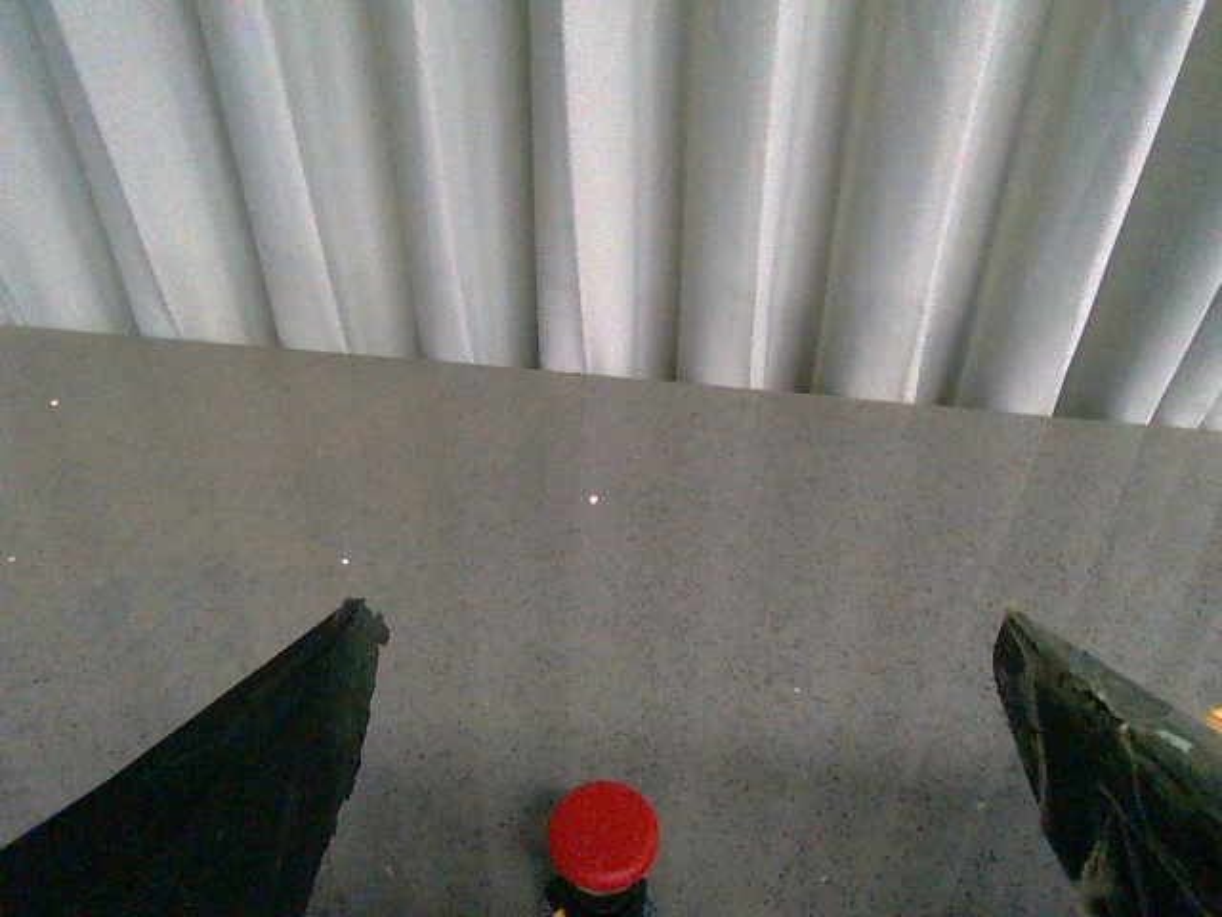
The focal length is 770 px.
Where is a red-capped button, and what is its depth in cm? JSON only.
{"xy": [606, 837], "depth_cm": 25.1}
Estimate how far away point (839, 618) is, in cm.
44.6
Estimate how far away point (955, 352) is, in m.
0.68
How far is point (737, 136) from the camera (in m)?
0.57
